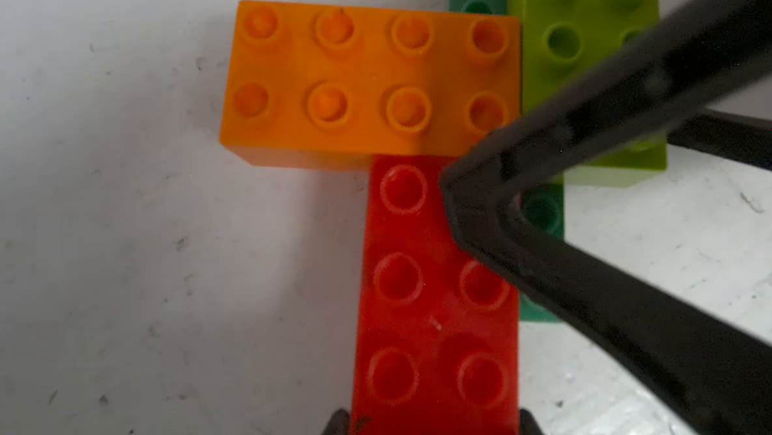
To move the orange brick at (369,84) onto the spot where the red brick at (435,341) is, which way and how far in camera left/right, up/down and forward/back?
=> 1.4 centimeters to the right, 4.9 centimeters down, 1.1 centimeters back
With fingers that open to 2 centimeters, is the orange brick at (369,84) narrow enough for the gripper to close around it? Yes or no?
=> no
